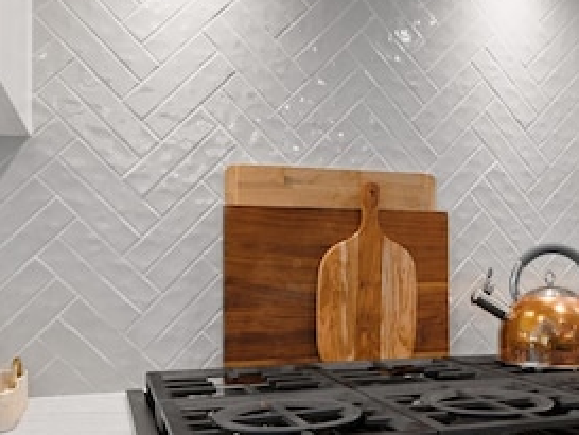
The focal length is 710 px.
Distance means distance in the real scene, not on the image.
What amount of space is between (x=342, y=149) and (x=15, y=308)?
2.22ft

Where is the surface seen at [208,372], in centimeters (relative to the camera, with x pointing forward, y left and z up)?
(118, 13, -26)

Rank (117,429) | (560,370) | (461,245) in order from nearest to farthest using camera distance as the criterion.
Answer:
(117,429) < (560,370) < (461,245)

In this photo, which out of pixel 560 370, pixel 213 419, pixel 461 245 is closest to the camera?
pixel 213 419

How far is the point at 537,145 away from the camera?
159 centimetres

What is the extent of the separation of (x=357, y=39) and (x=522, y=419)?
905 millimetres

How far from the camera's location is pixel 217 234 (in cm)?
136

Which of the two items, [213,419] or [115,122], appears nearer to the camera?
[213,419]

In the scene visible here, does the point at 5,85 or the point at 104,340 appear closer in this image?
the point at 5,85

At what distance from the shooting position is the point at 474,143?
1.54 meters

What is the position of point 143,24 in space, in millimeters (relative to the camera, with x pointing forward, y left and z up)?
(1356, 261, 347)

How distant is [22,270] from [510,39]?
1.12 meters

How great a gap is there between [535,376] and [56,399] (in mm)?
816

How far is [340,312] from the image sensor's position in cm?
136

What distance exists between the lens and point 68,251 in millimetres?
1289

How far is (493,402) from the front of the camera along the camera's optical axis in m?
0.91

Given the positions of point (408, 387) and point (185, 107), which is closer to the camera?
point (408, 387)

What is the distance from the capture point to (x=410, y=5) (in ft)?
4.99

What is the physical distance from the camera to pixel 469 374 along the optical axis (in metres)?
1.15

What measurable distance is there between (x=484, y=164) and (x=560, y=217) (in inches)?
9.1

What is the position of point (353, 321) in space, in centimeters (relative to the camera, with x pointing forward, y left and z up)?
(136, -13, -20)

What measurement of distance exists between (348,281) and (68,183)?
1.76 ft

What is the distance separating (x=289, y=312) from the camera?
1364mm
